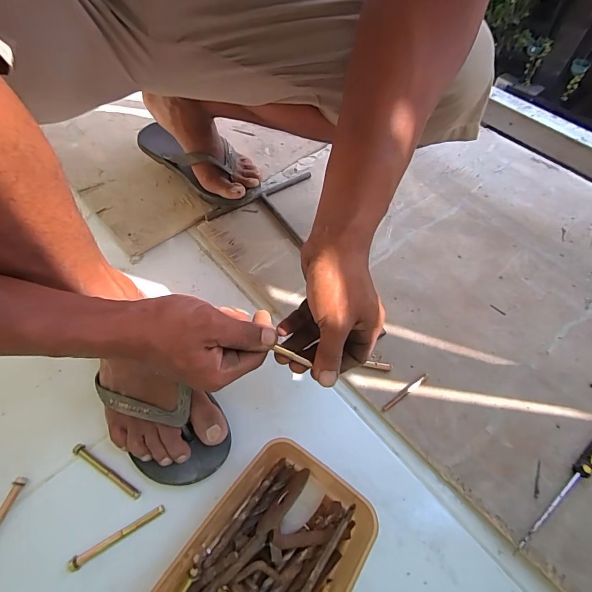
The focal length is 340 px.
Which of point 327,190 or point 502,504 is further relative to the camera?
point 502,504

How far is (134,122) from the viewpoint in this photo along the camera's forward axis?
0.695m

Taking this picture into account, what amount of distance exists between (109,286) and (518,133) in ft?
1.922

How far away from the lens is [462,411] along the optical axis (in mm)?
397

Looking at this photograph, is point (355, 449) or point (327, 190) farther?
point (355, 449)

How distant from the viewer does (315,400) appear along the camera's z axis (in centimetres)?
41.1

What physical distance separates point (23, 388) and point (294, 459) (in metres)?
0.335

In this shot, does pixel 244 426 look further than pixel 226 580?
Yes

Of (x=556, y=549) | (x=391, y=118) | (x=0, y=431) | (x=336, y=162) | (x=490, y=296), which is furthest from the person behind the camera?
(x=490, y=296)

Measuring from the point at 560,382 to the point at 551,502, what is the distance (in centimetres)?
13.7

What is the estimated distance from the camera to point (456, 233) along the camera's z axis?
0.546 meters

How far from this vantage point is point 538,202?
1.919 feet

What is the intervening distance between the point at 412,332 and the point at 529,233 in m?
0.267

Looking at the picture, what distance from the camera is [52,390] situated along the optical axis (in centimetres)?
41.3

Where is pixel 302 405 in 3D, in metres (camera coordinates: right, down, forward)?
(0.007, 0.130, 0.407)

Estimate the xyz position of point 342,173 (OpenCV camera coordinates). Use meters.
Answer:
(0.039, -0.101, 0.286)

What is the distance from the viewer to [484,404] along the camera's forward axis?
0.403 meters

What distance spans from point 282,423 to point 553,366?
337mm

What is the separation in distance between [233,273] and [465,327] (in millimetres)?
328

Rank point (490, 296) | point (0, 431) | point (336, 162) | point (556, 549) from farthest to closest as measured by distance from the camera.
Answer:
point (490, 296)
point (0, 431)
point (556, 549)
point (336, 162)

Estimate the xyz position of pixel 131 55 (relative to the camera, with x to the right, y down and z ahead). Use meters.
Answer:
(-0.168, -0.245, 0.352)

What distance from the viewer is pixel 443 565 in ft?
1.073

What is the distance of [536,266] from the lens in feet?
1.670
